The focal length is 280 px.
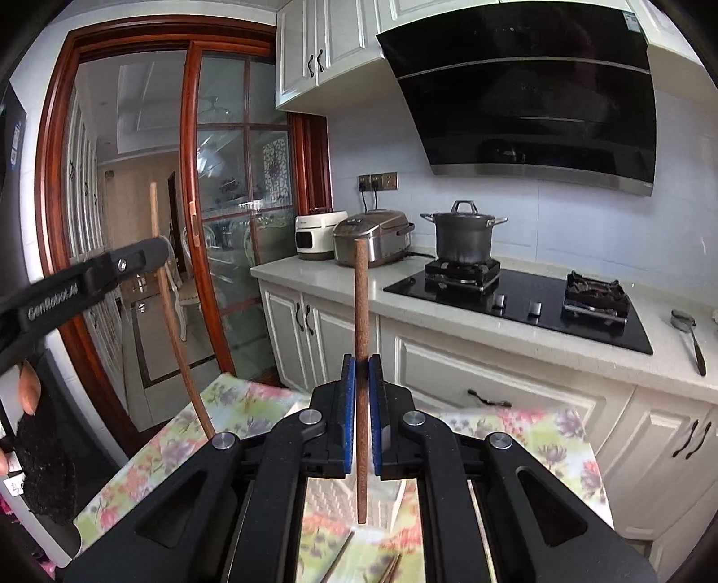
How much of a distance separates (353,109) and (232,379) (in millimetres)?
1442

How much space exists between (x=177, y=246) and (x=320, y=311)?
4.809 m

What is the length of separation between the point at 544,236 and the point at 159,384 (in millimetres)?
2562

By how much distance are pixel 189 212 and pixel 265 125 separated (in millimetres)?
673

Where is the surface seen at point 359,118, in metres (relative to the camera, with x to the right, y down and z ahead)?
(-0.006, -0.969, 1.287)

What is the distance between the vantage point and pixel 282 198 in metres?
1.537

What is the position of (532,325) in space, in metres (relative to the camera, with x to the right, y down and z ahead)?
(0.403, 0.068, 0.559)

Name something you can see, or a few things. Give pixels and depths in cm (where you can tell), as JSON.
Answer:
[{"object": "black stove", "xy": [539, 310], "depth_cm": 57.4}, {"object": "ladle", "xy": [699, 358]}, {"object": "lidded pot", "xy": [465, 236], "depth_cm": 78.4}, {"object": "floral tablecloth", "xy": [216, 404], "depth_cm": 51.2}]

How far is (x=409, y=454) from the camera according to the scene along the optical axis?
0.068 m

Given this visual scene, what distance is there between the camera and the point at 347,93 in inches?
42.07

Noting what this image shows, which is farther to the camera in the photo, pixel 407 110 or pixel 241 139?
pixel 241 139

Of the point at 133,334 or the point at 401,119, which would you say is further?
the point at 133,334

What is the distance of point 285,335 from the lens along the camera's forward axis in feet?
4.247

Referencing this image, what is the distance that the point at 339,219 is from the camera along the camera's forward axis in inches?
50.05

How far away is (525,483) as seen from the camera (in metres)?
0.052

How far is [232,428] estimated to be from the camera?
447 mm

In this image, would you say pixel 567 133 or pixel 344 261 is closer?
pixel 567 133

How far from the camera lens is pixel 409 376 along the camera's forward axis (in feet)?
2.686
